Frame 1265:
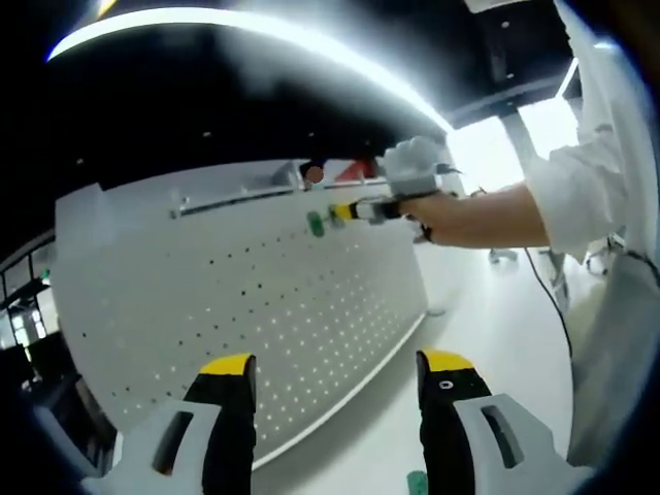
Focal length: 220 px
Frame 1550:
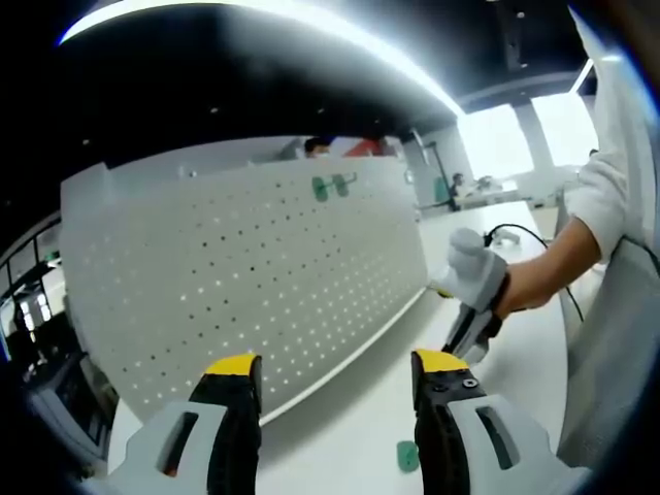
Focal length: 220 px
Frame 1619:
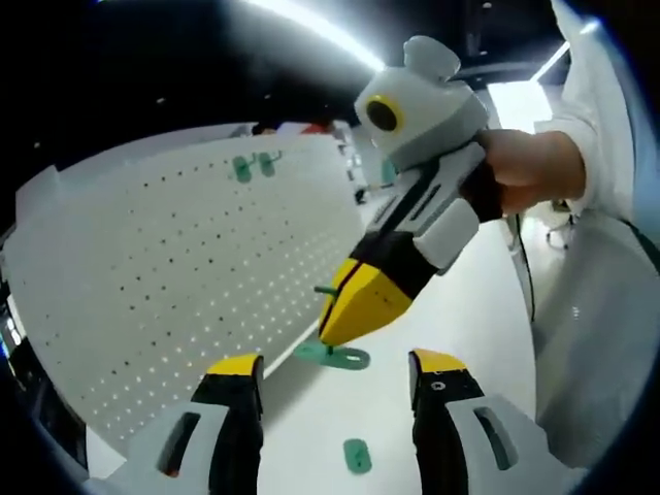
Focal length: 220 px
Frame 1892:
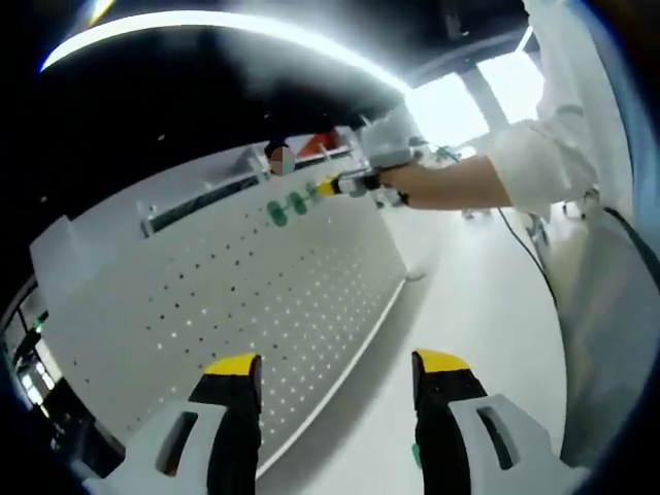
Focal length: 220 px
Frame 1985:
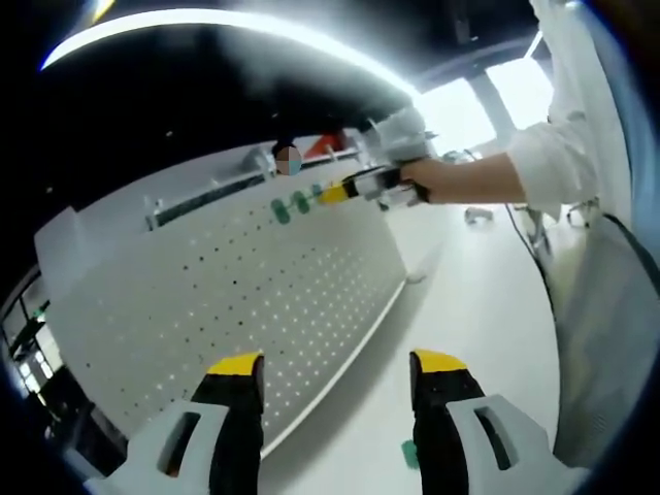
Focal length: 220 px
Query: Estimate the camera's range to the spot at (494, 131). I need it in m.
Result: The camera is 3.174 meters from the spot at (494, 131).
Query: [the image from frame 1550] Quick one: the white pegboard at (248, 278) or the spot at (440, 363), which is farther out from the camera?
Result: The white pegboard at (248, 278), it's more distant.
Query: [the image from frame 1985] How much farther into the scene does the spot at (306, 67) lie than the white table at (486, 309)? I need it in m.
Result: My estimate is 1.768 meters.
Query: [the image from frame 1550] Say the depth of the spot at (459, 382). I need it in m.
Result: It's 0.070 meters away.
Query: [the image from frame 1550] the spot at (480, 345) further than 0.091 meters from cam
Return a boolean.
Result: true
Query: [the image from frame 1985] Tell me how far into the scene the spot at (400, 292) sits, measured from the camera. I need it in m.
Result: Depth: 0.568 meters.
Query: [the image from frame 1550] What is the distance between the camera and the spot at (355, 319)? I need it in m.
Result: The camera is 0.395 meters from the spot at (355, 319).
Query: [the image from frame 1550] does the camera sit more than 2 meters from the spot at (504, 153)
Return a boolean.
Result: true
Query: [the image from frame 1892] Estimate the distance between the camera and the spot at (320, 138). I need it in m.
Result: Its depth is about 4.202 meters.
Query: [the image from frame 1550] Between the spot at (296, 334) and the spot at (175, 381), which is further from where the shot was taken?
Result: Farther: the spot at (296, 334)
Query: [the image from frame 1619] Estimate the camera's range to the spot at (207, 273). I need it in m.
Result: Approximately 0.259 meters.
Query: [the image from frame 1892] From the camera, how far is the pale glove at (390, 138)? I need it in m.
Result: 0.264 meters from the camera.
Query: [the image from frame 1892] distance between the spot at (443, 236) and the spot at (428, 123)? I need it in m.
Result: They're about 4.519 meters apart.
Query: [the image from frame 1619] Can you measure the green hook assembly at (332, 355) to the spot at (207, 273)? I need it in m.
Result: 0.230 meters
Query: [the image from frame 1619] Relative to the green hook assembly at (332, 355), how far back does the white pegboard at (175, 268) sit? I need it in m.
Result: Roughly 0.118 meters.
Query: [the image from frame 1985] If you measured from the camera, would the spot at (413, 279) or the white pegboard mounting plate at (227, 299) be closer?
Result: the white pegboard mounting plate at (227, 299)
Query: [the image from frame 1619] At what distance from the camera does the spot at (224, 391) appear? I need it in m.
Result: I'd say 0.061 meters.
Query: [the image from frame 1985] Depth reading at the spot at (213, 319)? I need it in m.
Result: The depth is 0.250 meters.
